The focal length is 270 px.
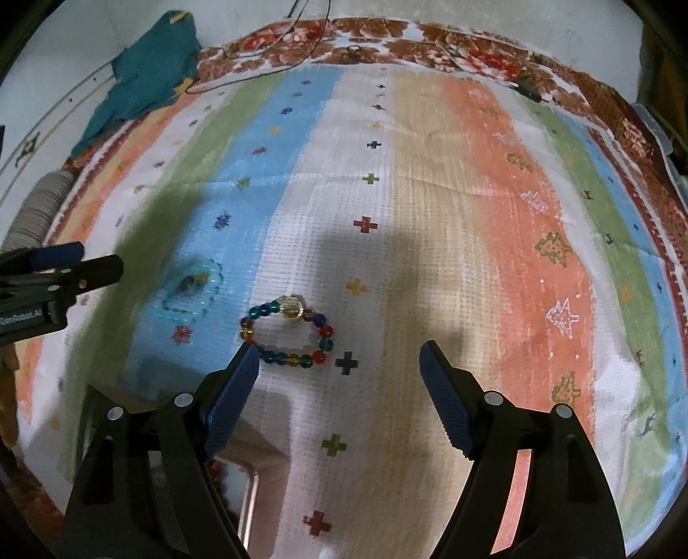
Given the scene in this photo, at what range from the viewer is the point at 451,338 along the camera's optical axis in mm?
176

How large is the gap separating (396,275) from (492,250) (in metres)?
0.093

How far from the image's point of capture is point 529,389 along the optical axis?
15.2cm

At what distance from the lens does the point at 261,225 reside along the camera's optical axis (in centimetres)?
23.4

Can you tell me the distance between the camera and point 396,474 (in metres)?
0.133

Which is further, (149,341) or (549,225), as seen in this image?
(549,225)

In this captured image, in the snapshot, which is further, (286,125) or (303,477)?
(286,125)

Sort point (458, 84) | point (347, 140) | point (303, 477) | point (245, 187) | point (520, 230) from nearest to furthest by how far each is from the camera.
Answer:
point (303, 477)
point (520, 230)
point (245, 187)
point (347, 140)
point (458, 84)

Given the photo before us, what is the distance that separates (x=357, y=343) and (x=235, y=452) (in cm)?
10.8

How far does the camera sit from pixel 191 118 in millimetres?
379

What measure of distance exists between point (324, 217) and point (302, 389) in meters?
0.144

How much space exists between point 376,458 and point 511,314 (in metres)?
0.148

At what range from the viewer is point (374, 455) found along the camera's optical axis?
14.1cm

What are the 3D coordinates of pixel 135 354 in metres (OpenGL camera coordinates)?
(-0.191, -0.068, -0.180)

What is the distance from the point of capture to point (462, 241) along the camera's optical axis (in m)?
0.210

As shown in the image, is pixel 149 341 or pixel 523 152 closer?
pixel 149 341

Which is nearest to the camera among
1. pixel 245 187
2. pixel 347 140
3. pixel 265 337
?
pixel 265 337

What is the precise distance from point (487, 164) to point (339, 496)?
34.9 cm

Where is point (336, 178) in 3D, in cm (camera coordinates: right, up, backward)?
(-0.7, 10.4, -25.4)

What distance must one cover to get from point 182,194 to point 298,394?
0.904 feet

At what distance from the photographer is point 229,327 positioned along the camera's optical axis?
0.194 metres

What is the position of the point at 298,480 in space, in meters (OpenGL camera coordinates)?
(-0.029, -0.130, -0.135)

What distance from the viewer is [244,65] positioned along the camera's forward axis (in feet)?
1.643
